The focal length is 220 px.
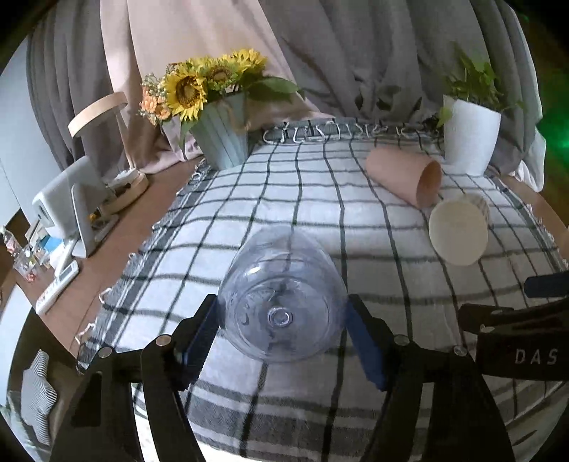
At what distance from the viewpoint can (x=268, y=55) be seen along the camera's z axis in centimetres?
38.6

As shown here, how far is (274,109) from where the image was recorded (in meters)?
0.496

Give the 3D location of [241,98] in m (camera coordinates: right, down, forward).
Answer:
(-0.085, -0.295, 0.379)

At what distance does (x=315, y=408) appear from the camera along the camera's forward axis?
0.124 m

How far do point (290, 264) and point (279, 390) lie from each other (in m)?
0.110

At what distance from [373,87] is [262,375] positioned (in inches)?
23.41

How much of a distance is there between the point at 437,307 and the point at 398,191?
0.569 ft

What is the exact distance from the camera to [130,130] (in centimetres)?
51.2

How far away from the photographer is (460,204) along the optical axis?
6.30 inches

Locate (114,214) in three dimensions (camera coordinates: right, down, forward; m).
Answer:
(-0.422, -0.066, 0.429)

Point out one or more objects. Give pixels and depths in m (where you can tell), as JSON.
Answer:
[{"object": "wooden table", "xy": [114, 249], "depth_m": 0.330}, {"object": "clear plastic cup", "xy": [283, 295]}, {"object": "sunflower vase", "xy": [221, 139], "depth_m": 0.414}]

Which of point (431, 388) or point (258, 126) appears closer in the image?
point (431, 388)

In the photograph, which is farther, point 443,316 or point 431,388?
point 443,316

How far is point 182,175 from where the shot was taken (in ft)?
1.707

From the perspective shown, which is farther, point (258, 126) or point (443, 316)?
point (258, 126)

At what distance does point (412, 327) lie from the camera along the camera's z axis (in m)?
0.154

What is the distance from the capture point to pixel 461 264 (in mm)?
178

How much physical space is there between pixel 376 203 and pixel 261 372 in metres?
0.257
